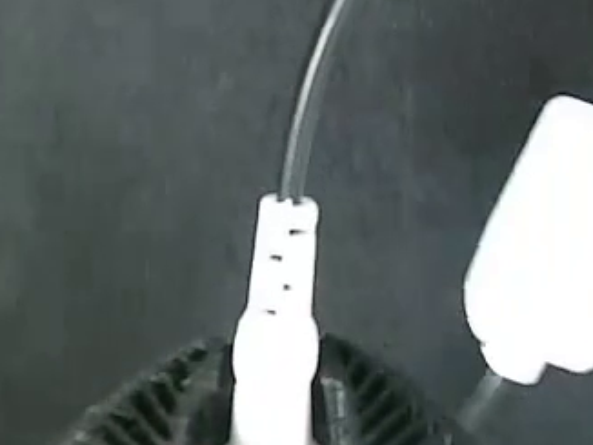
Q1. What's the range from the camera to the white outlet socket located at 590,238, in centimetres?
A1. Looks like 15.6 centimetres.

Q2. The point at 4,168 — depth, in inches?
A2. Roughly 7.3 inches.

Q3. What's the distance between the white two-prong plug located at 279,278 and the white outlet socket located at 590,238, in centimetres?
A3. ~6.3 centimetres

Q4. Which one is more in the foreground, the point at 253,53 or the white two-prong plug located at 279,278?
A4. The white two-prong plug located at 279,278, it seems.

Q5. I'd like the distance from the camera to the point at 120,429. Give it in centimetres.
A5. Its depth is about 10.6 centimetres.

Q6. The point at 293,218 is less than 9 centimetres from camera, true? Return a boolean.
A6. false

